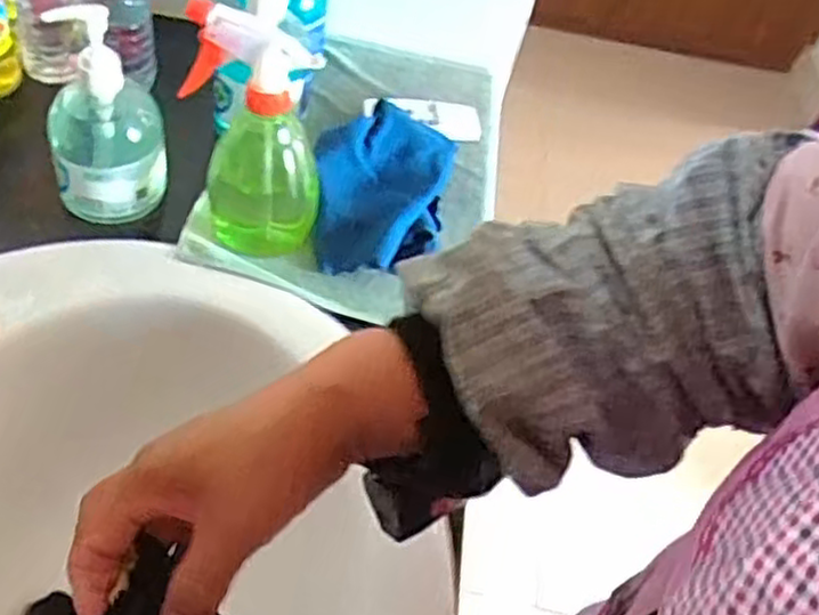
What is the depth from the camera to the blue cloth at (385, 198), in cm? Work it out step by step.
Edge pixels: (387, 99), (387, 271)
Real size across the line of sight ≈ 13.6 cm
Size in pixels = 271 - 99 = 172 px
Focal length ≈ 820 px
Depth = focal length × real size / size in pixels = 820 × 13.6 / 172 = 64.8 cm
